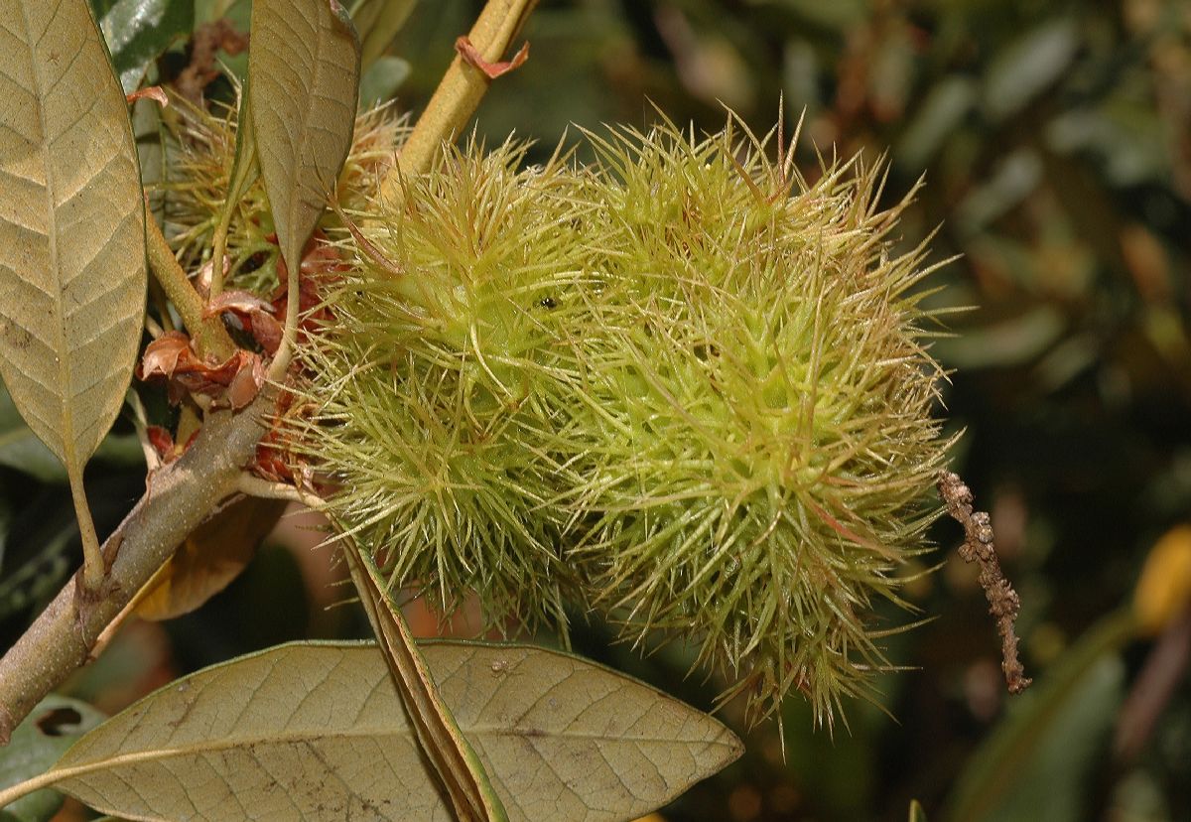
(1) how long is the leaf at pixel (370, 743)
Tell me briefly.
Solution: It's about 6.5 centimetres long.
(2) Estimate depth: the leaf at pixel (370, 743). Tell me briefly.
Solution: Roughly 18.4 centimetres.
